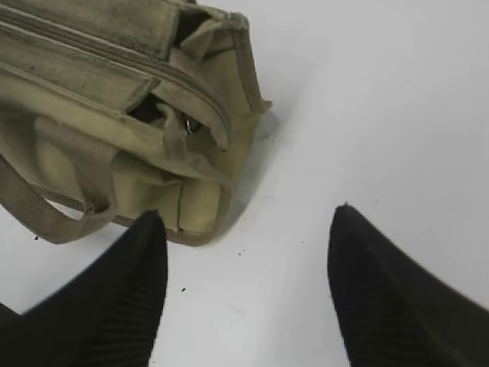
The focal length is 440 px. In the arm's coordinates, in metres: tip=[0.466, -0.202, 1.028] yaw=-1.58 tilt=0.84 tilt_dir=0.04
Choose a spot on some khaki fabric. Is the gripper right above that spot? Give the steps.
Khaki fabric: at (114, 103)
Where the gripper would land: (260, 313)
Gap right in the picture ~ -0.075 m
Gap up in the picture ~ 0.097 m
Picture right, in the arm's axes = (cos(yaw), sin(yaw)) = (cos(-1.58), sin(-1.58)) = (-0.009, -1.000)
Picture up, in the arm's axes = (-sin(yaw), cos(yaw)) = (1.000, -0.009)
Move = gap right * picture right + gap up * picture up = -0.075 * (-0.009, -1.000) + 0.097 * (1.000, -0.009) = (0.098, 0.074) m
Goal = tip + move = (0.466, -0.202) + (0.098, 0.074) = (0.564, -0.128) m
Distance to move = sqrt(0.098**2 + 0.074**2) = 0.123 m
Lined up (within 0.02 m)? 0.123 >= 0.02, so no
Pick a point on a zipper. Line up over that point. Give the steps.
Zipper: at (91, 44)
Where the gripper would land: (260, 313)
Gap right in the picture ~ -0.093 m
Gap up in the picture ~ 0.138 m
Picture right, in the arm's axes = (cos(yaw), sin(yaw)) = (cos(-1.58), sin(-1.58)) = (-0.009, -1.000)
Picture up, in the arm's axes = (-sin(yaw), cos(yaw)) = (1.000, -0.009)
Move = gap right * picture right + gap up * picture up = -0.093 * (-0.009, -1.000) + 0.138 * (1.000, -0.009) = (0.139, 0.092) m
Goal = tip + move = (0.466, -0.202) + (0.139, 0.092) = (0.605, -0.110) m
Distance to move = sqrt(0.139**2 + 0.092**2) = 0.167 m
Lined up before moving (within 0.02 m)? 0.167 >= 0.02, so no
